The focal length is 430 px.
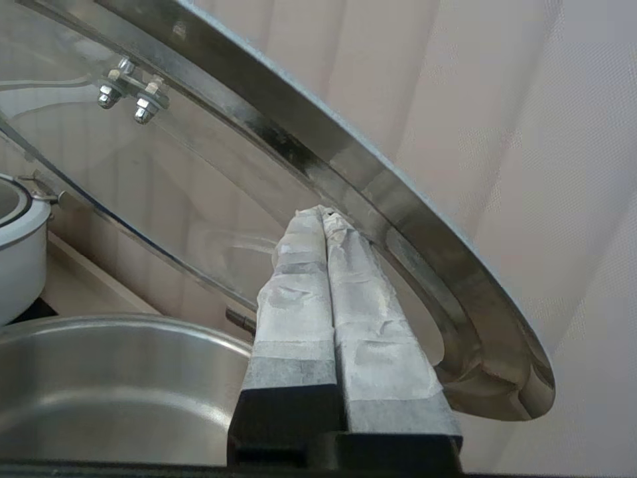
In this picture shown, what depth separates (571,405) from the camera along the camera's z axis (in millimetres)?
295

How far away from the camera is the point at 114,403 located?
1.138 feet

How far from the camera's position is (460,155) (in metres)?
0.30

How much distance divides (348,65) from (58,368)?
0.34 m

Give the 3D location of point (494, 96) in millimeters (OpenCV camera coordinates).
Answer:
(114, -93, 282)

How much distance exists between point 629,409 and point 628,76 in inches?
8.01

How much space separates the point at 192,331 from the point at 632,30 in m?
0.36

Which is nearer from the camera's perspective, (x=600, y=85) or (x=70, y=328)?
(x=600, y=85)

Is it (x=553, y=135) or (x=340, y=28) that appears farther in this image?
(x=340, y=28)

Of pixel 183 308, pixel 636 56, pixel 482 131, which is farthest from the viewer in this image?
pixel 183 308

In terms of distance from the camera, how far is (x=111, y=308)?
1.815 ft

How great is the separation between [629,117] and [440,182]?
0.369 feet

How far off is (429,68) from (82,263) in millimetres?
556

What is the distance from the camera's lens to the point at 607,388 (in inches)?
11.09

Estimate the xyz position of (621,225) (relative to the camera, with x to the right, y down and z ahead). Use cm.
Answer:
(18.0, -0.8, 26.1)

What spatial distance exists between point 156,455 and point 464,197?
12.23 inches

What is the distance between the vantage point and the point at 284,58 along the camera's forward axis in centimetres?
35.8

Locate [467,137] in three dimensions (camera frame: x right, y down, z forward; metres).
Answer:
(0.102, -0.070, 0.296)

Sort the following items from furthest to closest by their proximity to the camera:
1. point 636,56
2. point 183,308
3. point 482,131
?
point 183,308
point 482,131
point 636,56

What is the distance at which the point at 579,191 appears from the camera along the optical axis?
0.27m

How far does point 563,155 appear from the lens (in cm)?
26.9

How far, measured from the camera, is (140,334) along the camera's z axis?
1.152 feet

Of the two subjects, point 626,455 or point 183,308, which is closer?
point 626,455
